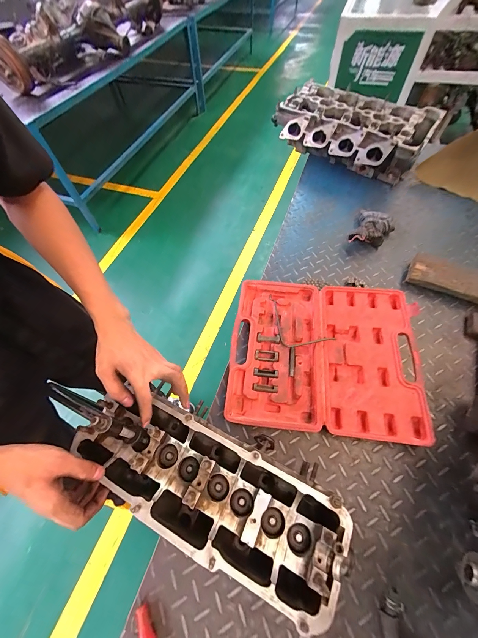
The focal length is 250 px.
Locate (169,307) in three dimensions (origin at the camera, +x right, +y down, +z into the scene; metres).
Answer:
(-0.431, -0.074, 1.523)

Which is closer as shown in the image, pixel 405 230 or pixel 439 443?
pixel 439 443

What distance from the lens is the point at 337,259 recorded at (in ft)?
2.309

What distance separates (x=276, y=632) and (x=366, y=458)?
291 millimetres

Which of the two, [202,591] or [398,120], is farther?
[398,120]

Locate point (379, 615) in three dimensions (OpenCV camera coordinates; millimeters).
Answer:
(208, 437, 363)

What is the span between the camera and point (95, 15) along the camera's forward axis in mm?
1462

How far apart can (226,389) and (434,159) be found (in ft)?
3.841

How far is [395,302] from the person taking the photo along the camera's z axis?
0.587m

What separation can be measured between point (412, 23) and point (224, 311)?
1463mm

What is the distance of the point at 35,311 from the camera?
1.564 feet

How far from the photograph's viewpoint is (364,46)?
1.204 m

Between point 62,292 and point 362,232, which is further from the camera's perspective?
point 362,232

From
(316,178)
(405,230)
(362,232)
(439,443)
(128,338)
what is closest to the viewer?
(128,338)

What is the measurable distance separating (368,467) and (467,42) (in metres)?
1.836

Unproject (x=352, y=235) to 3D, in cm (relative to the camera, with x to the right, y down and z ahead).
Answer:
(31.8, -23.5, 69.2)

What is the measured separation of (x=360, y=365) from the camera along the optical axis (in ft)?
1.728

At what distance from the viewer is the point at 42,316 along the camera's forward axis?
49.0 centimetres

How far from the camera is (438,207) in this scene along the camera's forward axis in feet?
2.512

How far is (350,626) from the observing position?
0.361m

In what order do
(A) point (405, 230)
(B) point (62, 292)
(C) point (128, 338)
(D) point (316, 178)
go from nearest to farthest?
(C) point (128, 338) → (B) point (62, 292) → (A) point (405, 230) → (D) point (316, 178)

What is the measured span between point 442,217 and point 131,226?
73.71 inches

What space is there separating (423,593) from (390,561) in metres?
0.052
